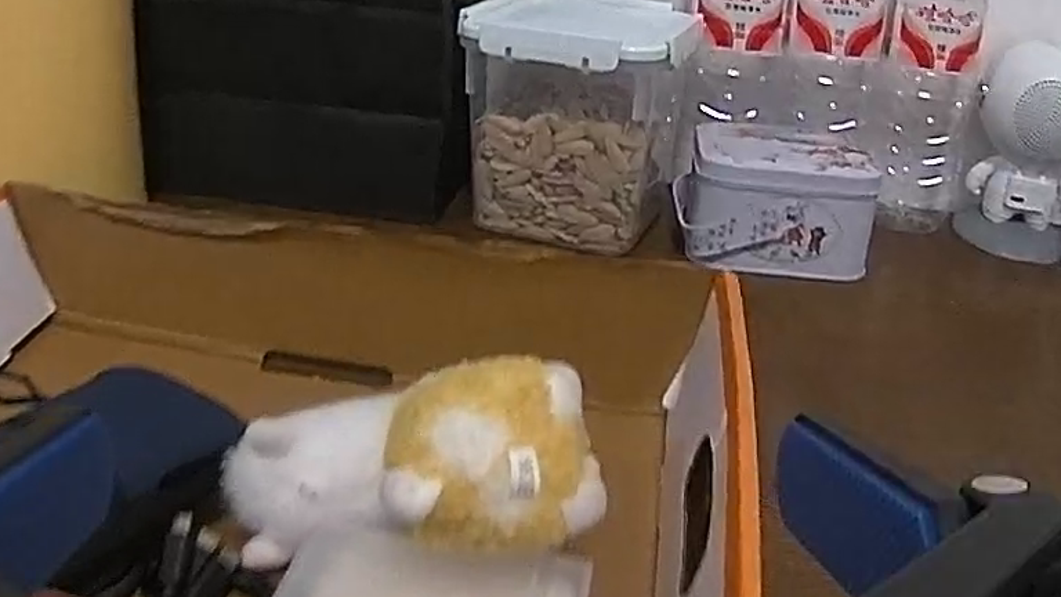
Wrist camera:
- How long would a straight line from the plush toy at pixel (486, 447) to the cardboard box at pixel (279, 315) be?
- Approximately 20.5 centimeters.
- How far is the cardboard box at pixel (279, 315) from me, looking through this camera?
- Approximately 43.8 centimeters.
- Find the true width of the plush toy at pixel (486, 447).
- Approximately 5.4 centimeters.
